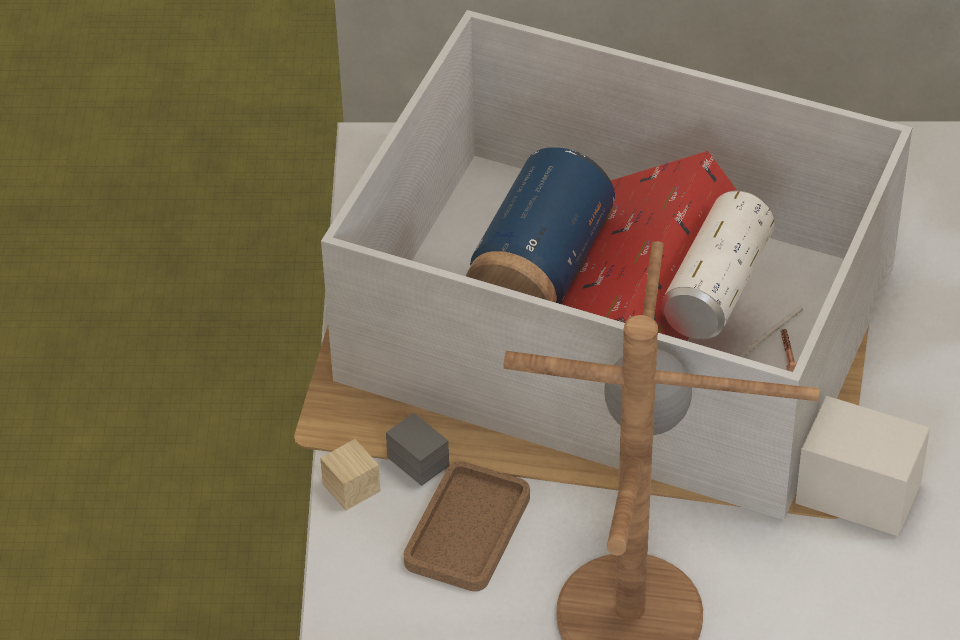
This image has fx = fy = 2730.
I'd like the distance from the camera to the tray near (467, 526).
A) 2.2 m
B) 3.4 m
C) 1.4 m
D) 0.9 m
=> A) 2.2 m
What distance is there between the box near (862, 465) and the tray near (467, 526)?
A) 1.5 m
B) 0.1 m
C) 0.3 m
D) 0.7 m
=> C) 0.3 m
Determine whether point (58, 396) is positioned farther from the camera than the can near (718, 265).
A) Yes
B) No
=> A) Yes
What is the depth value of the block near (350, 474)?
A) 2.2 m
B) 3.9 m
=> A) 2.2 m
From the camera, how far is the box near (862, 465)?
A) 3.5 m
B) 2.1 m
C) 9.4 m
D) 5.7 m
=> B) 2.1 m
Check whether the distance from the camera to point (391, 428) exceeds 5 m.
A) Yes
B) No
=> B) No
